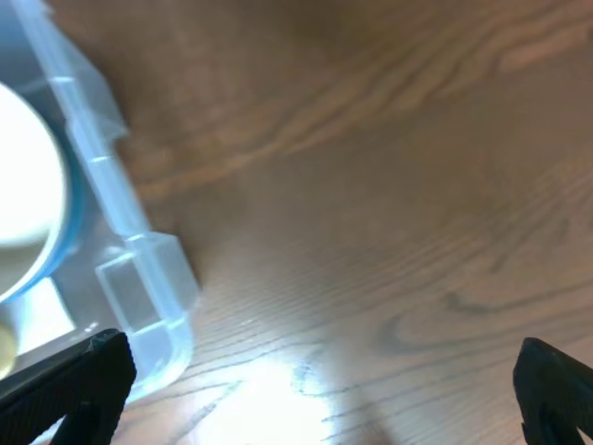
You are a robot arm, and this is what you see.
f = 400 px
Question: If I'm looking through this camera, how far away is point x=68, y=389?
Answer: Maybe 3.0 inches.

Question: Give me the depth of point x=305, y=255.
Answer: Approximately 14.7 inches.

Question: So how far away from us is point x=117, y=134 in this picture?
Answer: I'd say 14.2 inches.

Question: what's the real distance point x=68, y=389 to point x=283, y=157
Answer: Just about 12.2 inches.

